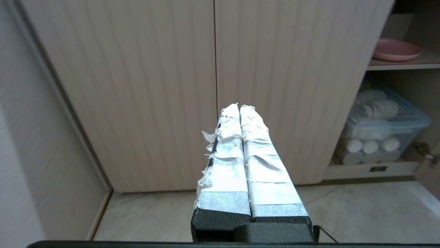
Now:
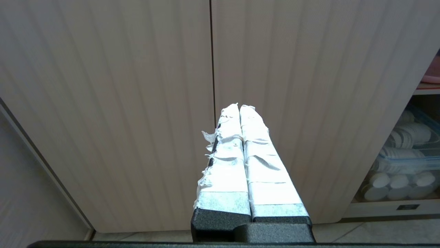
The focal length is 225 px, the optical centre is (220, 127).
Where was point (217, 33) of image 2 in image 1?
[217, 13]
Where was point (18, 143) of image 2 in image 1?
[59, 106]
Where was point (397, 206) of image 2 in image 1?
[369, 168]
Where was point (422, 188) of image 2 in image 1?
[391, 153]
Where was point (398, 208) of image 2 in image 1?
[370, 170]
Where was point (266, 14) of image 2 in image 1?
out of view
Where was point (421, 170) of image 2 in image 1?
[387, 135]
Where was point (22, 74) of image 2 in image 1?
[72, 45]
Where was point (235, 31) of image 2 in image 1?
[231, 11]
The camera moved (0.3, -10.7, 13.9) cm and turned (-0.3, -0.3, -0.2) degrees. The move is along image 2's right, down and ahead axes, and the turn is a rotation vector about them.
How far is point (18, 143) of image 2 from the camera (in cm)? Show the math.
In image 1: (59, 106)
Lens distortion: small
Without the rotation = (59, 106) rotated by (0.3, 0.3, 0.2) degrees = (61, 104)
Disparity in x = 61 − 18 = 43 px
Pixels from centre = 61 − 220 = -159 px
Depth = (focal length × move right − pixels from centre × move ahead) ÷ disparity = (225 × 0.3 − (-159) × 13.9) ÷ 43 = (67.5 − (-2210.1)) ÷ 43 = 2277.6 ÷ 43 = 53.0 cm
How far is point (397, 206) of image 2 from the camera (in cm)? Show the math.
In image 1: (369, 168)
Lens distortion: small
Without the rotation = (369, 168) rotated by (0.3, 0.3, 0.2) degrees = (370, 167)
Disparity in y = 167 − 206 = -39 px
Pixels from centre = 167 − 127 = 40 px
Depth = (focal length × move down − pixels from centre × move ahead) ÷ disparity = (225 × (-10.7) − 40 × 13.9) ÷ (-39) = (-2407.5 − 556) ÷ (-39) = -2963.5 ÷ (-39) = 76.0 cm
